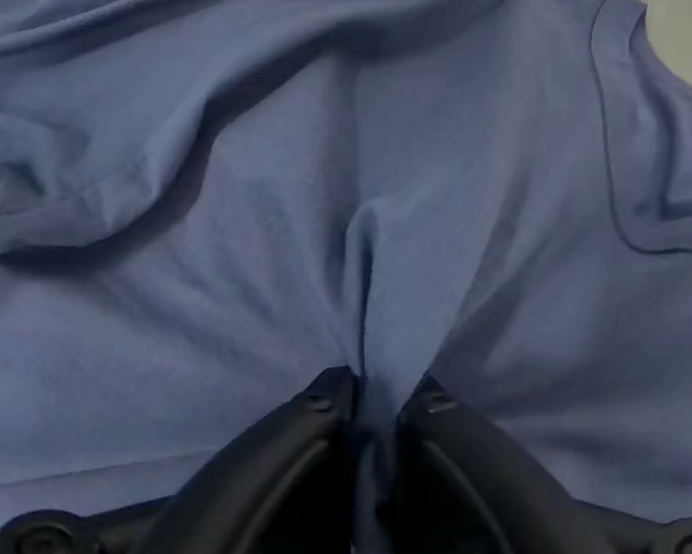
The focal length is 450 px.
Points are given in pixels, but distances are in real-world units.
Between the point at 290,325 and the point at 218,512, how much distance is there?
0.065 metres

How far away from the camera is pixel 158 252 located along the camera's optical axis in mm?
130

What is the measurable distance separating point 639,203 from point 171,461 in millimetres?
192

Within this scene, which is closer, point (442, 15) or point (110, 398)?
point (110, 398)

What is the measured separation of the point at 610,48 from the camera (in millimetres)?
168

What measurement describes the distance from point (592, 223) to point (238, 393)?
0.443 ft

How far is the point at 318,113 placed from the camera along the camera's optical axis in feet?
0.447

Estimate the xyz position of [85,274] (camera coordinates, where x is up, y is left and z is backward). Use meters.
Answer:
(-0.002, 0.080, -0.125)

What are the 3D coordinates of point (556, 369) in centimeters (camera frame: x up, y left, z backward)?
(-3.3, -6.7, -13.5)

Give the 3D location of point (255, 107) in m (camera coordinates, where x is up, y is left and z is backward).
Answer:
(0.055, 0.031, -0.138)

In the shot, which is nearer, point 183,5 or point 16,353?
point 16,353

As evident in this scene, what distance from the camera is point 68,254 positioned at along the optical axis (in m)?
0.125

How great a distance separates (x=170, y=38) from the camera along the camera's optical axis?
148 millimetres

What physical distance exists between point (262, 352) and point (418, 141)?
8.3cm

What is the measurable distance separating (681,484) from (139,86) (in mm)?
255

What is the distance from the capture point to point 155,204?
0.430 feet

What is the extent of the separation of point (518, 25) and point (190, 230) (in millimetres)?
153

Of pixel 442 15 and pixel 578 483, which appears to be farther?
pixel 442 15

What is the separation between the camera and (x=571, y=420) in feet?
0.434

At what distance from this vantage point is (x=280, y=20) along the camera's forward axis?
0.453 ft

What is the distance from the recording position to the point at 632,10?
0.575ft
